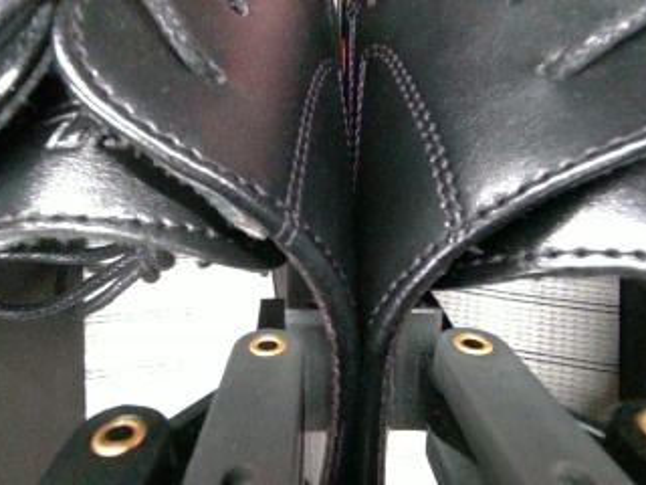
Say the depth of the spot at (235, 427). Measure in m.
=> 0.056m.
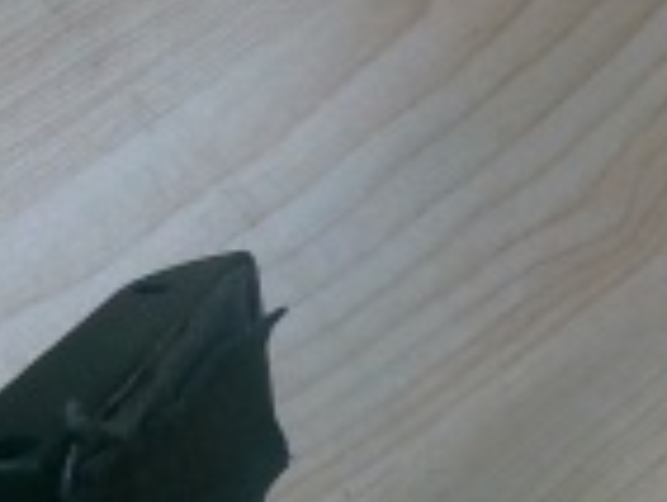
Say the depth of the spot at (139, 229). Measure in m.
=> 0.220m.
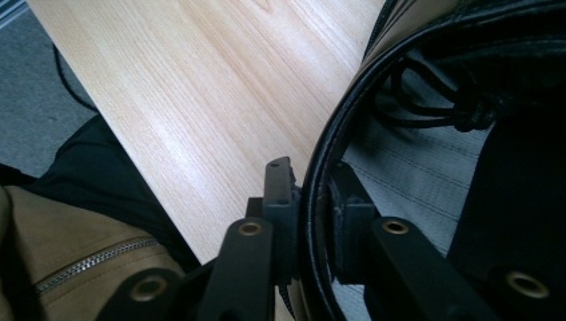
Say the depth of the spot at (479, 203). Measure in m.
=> 0.157m.
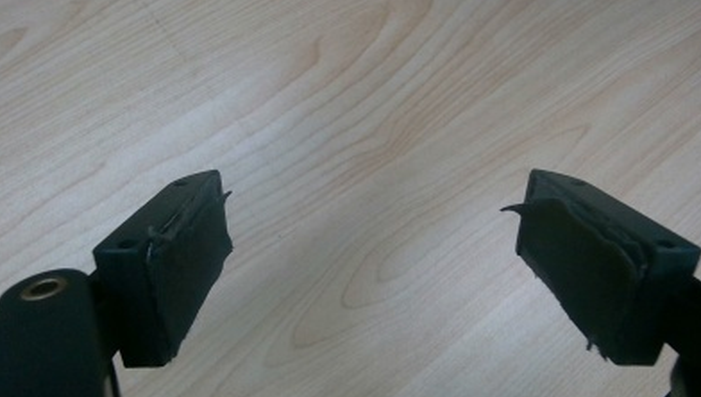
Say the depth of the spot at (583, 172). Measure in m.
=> 0.221m.
